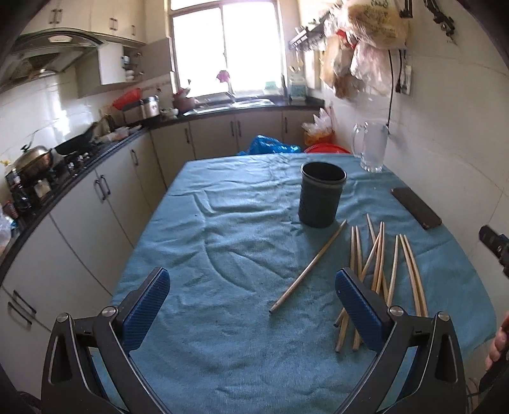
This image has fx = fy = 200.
### Give me the width of the dark round holder cup, please.
Roughly 7.0cm.

### distance from camera to the dark round holder cup?
Roughly 30.2cm.

### What's the distance to the dark phone from the camera position?
Roughly 34.6cm.

### Could you estimate how far the wooden chopstick at pixel (412, 258) is from the camera?
Roughly 25.4cm.

